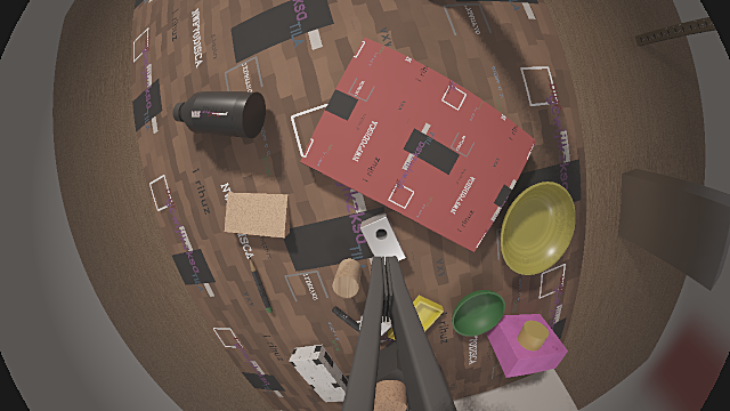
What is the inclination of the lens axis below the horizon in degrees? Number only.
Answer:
75
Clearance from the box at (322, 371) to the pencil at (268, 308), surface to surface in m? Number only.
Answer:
0.095
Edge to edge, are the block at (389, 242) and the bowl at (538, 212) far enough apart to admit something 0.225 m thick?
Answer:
no
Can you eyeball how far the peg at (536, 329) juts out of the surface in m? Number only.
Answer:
0.025
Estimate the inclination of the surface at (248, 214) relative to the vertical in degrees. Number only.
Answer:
68
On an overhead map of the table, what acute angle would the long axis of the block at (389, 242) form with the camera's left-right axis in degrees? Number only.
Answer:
64
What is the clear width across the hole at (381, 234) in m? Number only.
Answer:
0.015
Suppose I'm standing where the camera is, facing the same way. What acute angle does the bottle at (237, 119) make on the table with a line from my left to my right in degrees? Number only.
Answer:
10
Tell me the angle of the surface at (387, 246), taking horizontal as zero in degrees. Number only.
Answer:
1
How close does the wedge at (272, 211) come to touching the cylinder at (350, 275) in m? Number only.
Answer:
0.084
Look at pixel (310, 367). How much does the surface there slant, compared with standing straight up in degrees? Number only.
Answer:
90
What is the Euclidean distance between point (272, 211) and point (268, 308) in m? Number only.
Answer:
0.173
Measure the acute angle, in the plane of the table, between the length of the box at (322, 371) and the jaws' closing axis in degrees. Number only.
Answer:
69
